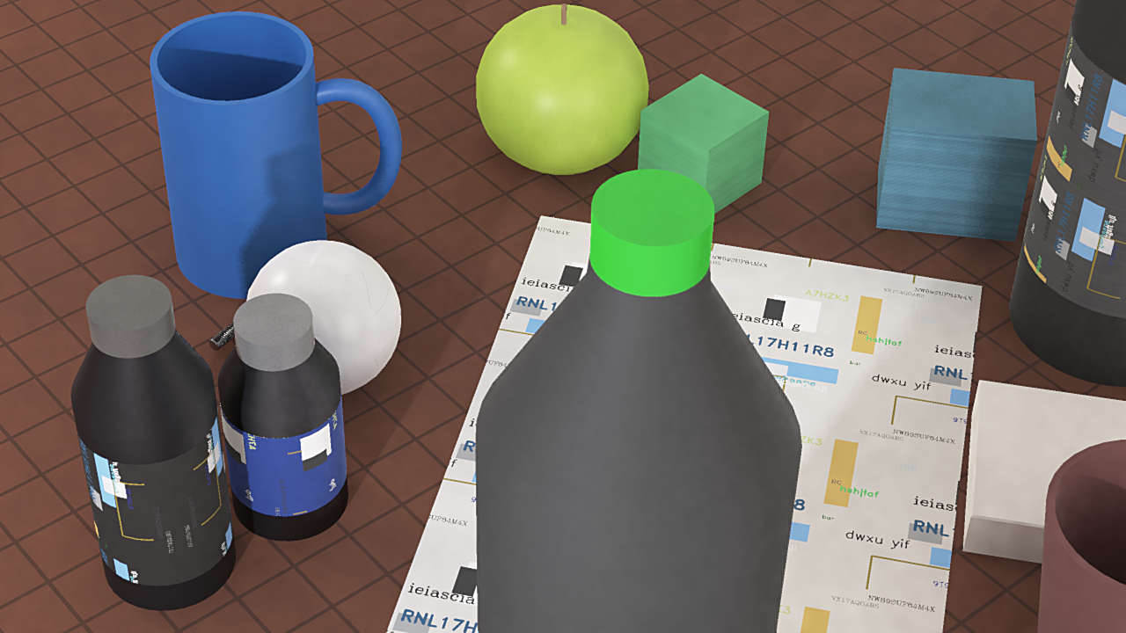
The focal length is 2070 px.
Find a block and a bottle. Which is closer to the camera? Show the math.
Block: at (956, 154), depth ≈ 95.5 cm
Bottle: at (282, 422), depth ≈ 79.0 cm
Compare the depths: 79.0 < 95.5
Closer: bottle
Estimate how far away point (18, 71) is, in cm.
107.0
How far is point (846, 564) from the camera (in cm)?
83.1
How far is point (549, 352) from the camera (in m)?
0.529
